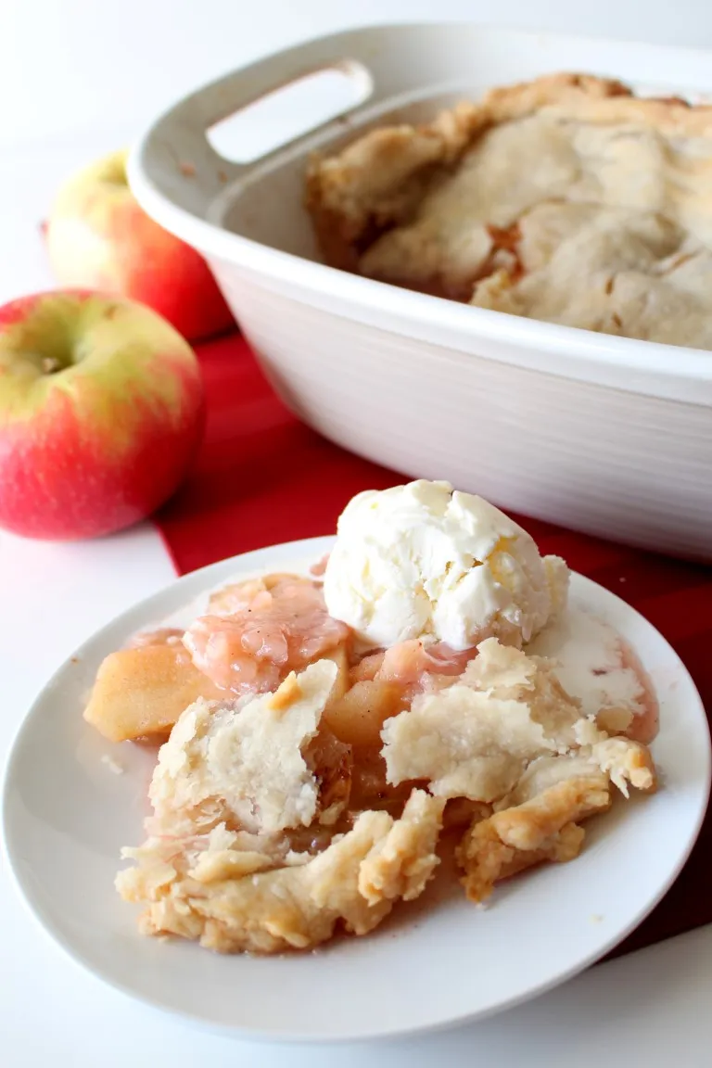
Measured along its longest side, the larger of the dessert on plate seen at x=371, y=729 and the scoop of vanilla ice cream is the dessert on plate.
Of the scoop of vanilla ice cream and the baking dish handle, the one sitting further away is the baking dish handle.
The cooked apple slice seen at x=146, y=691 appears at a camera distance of 16.9 inches.
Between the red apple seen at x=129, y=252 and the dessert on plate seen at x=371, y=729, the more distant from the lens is the red apple.
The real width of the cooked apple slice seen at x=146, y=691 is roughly 1.2 inches.
